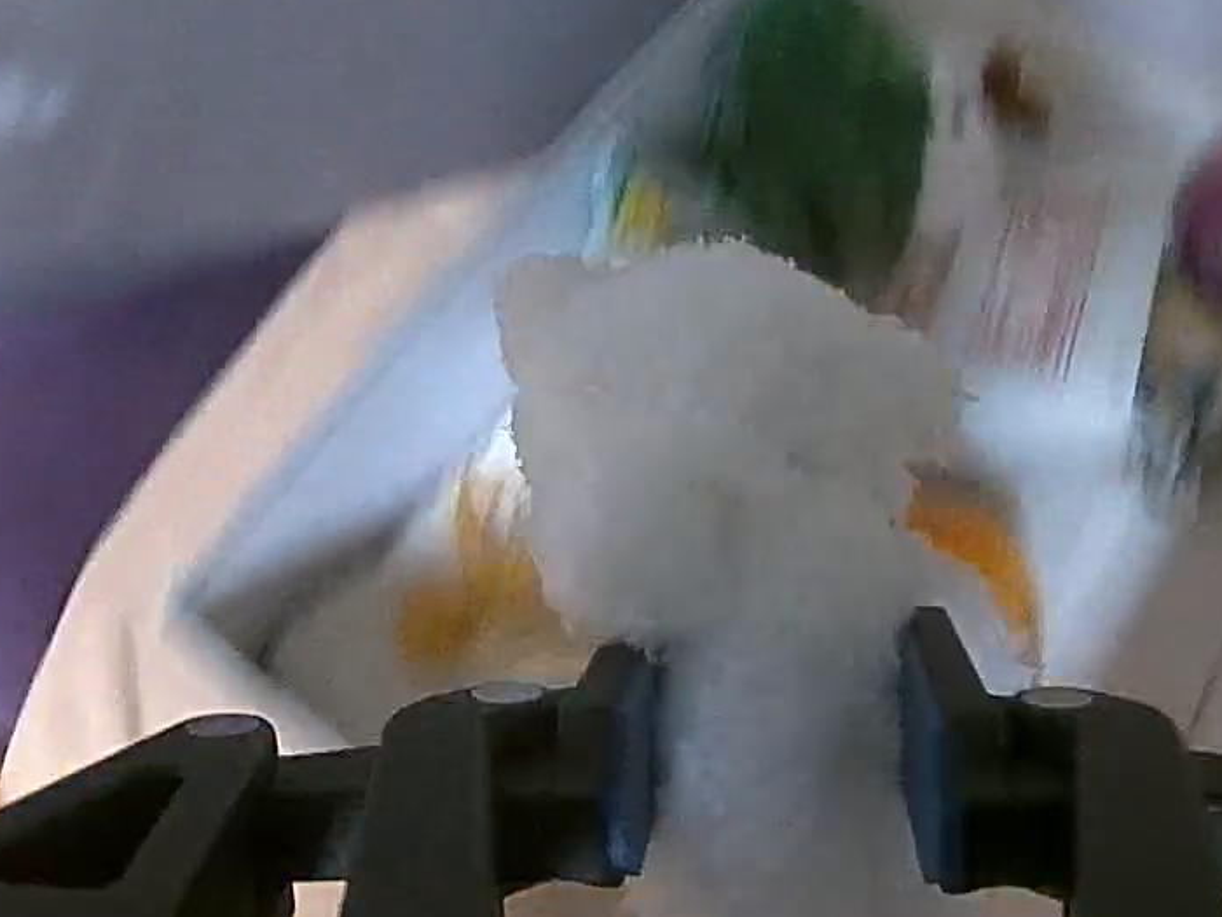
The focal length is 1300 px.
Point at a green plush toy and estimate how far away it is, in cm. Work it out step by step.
Location: (817, 121)
Endpoints: (715, 92), (923, 160)
Apparent size = √((923 − 715)² + (160 − 92)²) = 219 px
Real size ≈ 5.7 cm
Depth = focal length × real size ÷ apparent size = 1300 × 5.7 ÷ 219 = 33.8 cm
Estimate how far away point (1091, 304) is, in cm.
34.1
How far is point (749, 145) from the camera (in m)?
0.326
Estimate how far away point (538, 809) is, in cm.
9.5
